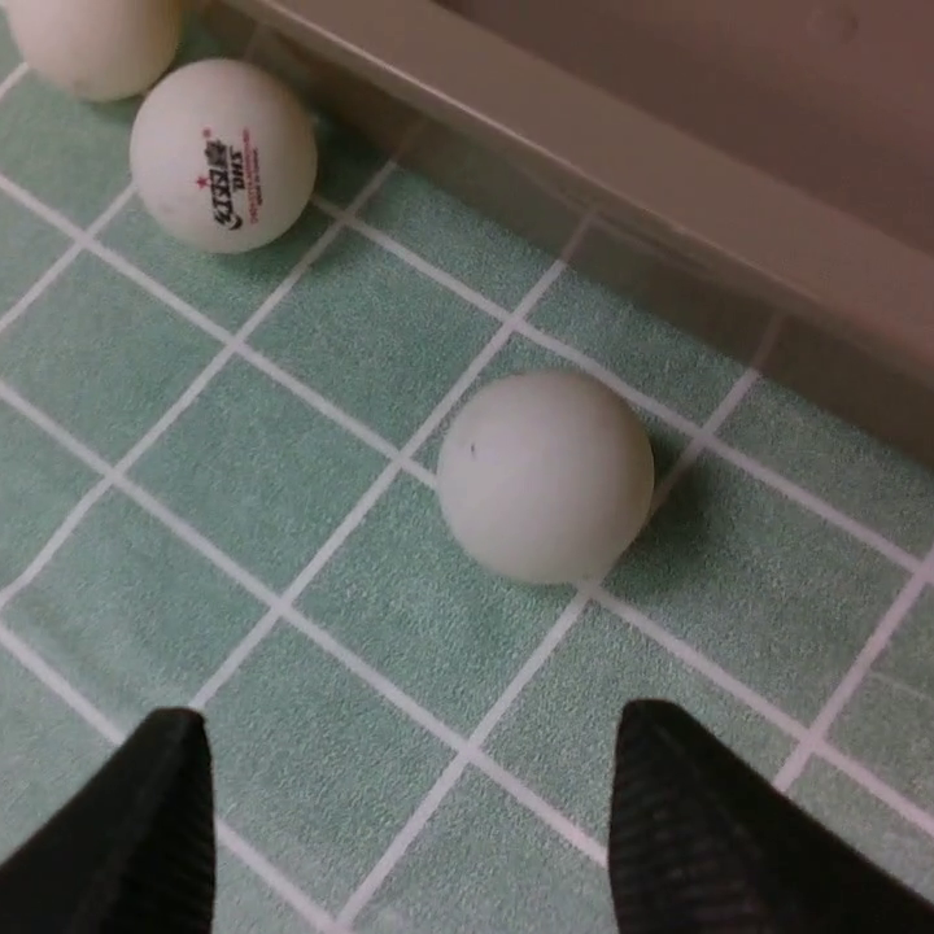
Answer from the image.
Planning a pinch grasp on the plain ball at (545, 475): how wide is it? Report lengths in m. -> 0.039m
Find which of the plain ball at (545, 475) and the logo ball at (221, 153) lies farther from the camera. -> the logo ball
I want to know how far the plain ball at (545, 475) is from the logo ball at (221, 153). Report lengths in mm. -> 96mm
